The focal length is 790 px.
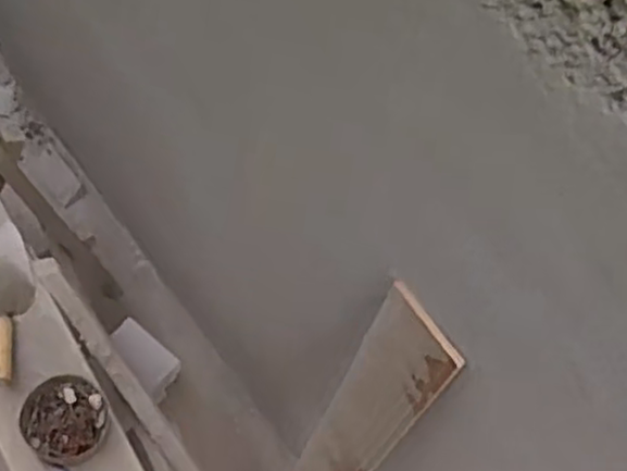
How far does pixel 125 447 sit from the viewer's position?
1.248m

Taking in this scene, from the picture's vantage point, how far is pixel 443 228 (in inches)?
28.29

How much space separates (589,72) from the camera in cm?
45.4

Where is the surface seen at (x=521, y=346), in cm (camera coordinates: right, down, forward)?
(18.5, 10.0, 72.2)

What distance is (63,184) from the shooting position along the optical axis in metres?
2.373

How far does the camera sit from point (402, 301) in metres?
0.850

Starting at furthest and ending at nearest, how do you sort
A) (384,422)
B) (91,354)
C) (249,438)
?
1. (249,438)
2. (91,354)
3. (384,422)

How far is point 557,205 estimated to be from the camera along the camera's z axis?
551 mm

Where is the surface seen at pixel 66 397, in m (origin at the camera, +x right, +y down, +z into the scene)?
(-0.397, 0.261, 1.248)

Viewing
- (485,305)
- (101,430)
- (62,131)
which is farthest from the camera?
(62,131)

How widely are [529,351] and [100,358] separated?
903 millimetres

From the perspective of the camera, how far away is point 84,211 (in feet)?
7.837

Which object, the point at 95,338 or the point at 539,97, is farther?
the point at 95,338

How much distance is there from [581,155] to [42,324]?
3.596 feet

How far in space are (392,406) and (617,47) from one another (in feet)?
2.159

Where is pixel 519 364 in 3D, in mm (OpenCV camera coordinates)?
(189, 119, 741)

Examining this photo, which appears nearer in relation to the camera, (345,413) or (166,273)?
(345,413)

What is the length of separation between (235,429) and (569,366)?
159.9cm

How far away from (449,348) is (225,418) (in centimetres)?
144.5

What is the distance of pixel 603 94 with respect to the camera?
454 mm

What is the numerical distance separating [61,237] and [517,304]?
148.5 cm

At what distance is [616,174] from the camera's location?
1.594 ft
